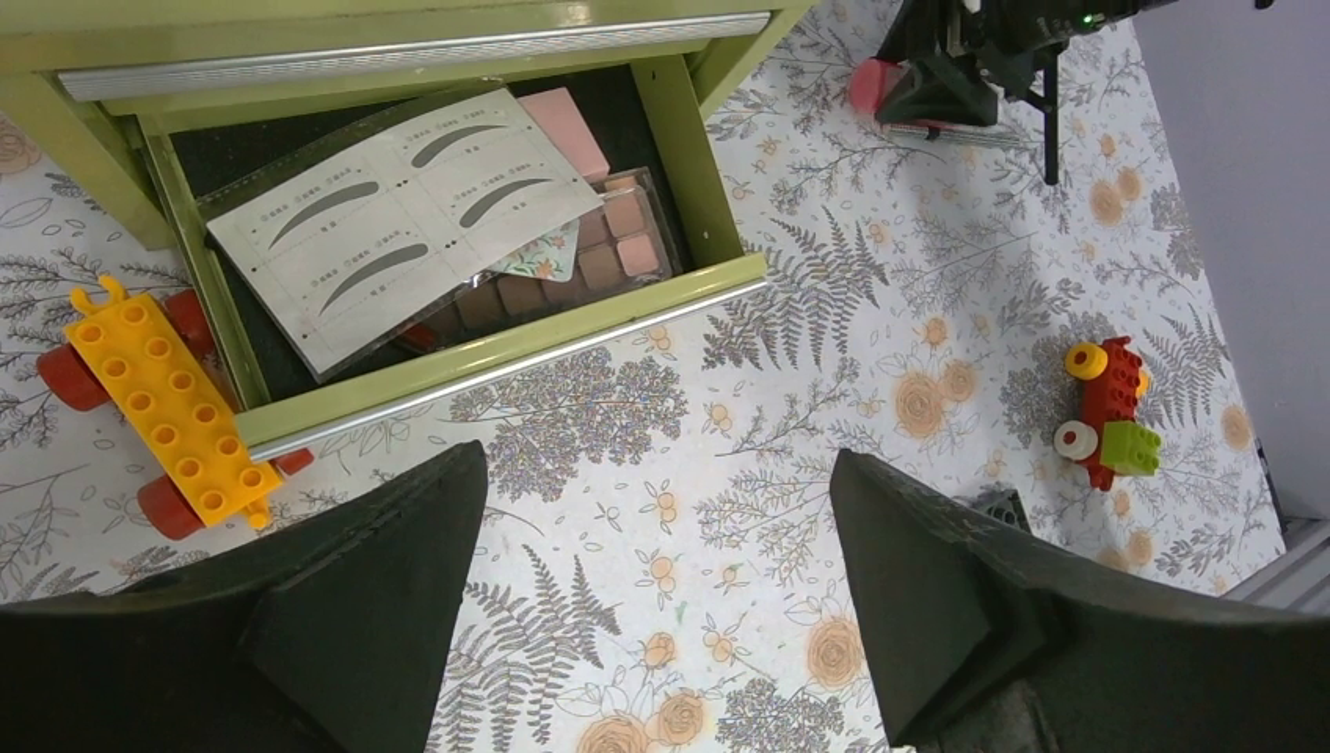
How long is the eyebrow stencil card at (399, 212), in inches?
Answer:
I'd say 6 in.
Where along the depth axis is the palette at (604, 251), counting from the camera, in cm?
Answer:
About 34 cm.
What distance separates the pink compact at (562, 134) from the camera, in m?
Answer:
Its depth is about 0.34 m.
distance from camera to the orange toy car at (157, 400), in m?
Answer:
0.27 m or so.
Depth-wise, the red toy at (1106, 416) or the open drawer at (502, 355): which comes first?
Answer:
The open drawer, it seems.
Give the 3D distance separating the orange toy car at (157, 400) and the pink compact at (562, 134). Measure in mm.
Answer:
roughly 214 mm
